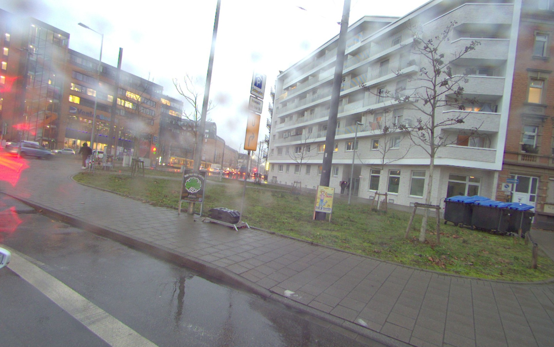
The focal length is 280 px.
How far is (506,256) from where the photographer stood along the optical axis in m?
7.67

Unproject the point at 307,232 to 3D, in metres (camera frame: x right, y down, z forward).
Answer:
(0.80, 1.36, 7.86)

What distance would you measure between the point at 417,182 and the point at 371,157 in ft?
18.6

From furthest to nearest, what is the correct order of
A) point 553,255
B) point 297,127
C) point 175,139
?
point 297,127 > point 175,139 > point 553,255

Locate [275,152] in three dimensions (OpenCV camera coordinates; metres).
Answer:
(-0.55, -5.42, 56.51)

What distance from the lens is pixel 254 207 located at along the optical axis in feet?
38.2

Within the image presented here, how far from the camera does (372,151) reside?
103 ft

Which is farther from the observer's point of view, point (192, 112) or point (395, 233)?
point (192, 112)

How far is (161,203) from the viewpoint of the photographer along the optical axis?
9344mm

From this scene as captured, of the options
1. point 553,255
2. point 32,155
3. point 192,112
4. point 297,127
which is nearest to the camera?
point 553,255

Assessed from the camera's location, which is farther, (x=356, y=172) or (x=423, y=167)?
(x=356, y=172)

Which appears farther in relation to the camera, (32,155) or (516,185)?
(32,155)

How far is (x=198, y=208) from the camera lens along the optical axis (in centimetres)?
942

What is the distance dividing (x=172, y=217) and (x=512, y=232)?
47.7 ft

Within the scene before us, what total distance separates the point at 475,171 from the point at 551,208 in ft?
19.6

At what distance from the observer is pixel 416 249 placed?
718cm

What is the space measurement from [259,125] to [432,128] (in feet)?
15.6

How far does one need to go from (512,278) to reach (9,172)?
18.3 m

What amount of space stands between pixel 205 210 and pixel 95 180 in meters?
8.91

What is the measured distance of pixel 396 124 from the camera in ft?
23.5

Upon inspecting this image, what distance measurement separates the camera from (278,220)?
9.20 meters

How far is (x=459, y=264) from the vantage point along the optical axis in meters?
6.29

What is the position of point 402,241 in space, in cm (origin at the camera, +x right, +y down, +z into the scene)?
(333, 157, 764)
